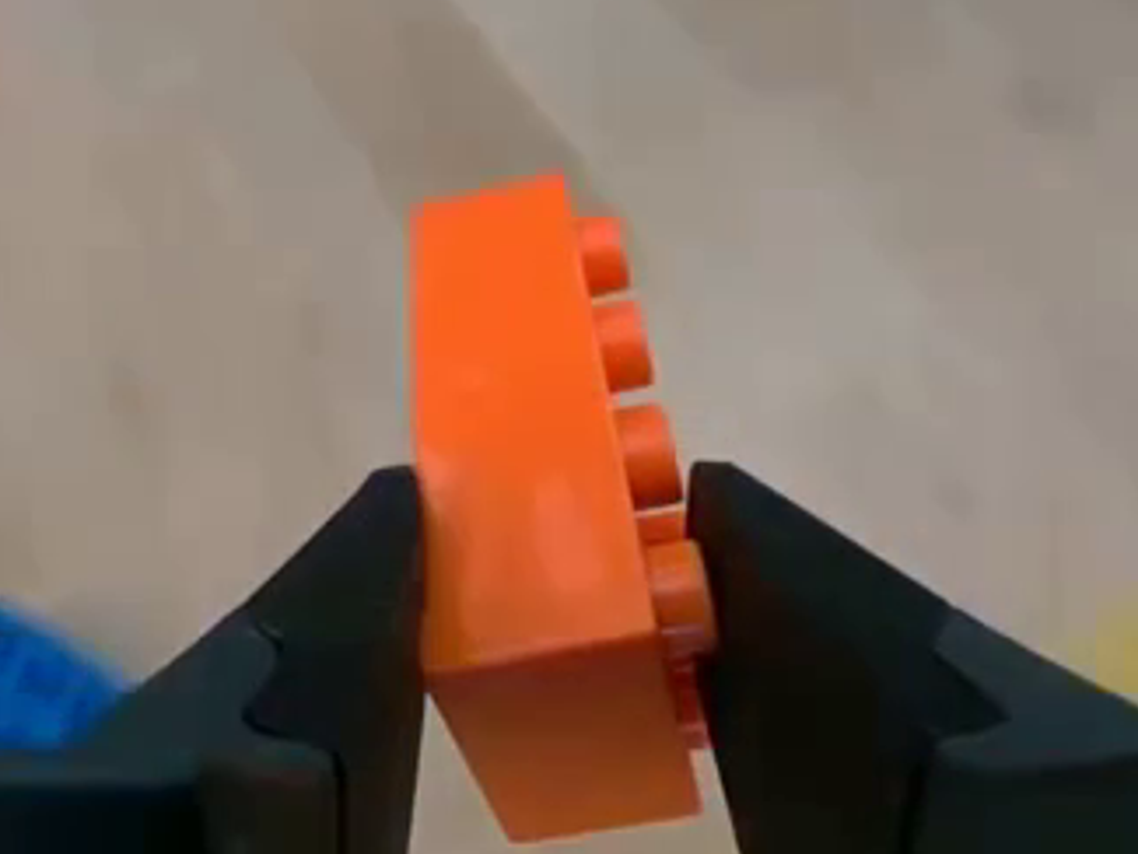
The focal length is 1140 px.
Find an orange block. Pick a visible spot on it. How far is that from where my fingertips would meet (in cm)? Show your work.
Where the fingertips would meet: pixel (541, 517), depth ≈ 10.9 cm
Orange block: pixel (569, 596), depth ≈ 9.4 cm
Ahead = object depth - fingertip depth = 9.4 - 10.9 = -1.5 cm
Right of the fingertips ≈ 0.1 cm
Down from the fingertips ≈ 0.4 cm
Straight-line distance = sqrt(ahead^2 + right^2 + down^2) = sqrt((-1.5)^2 + 0.1^2 + 0.4^2) = 1.6 cm
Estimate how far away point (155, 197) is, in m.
0.34
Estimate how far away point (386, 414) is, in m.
0.29
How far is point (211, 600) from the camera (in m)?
0.28
